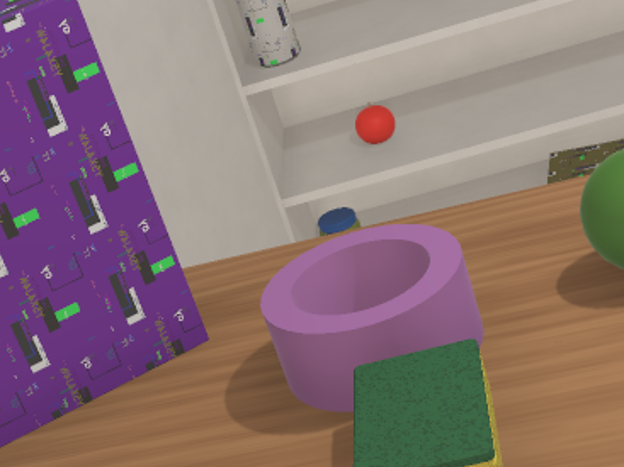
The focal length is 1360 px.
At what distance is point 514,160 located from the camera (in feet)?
7.755

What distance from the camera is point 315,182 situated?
2084 millimetres

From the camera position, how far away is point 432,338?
677mm

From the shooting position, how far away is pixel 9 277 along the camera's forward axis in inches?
29.11

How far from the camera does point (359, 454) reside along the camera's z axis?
0.600m

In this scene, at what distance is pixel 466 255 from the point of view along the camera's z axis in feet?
2.633

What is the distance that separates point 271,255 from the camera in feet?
2.896

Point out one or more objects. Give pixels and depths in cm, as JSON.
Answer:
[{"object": "sponge", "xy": [425, 437], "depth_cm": 59.6}]
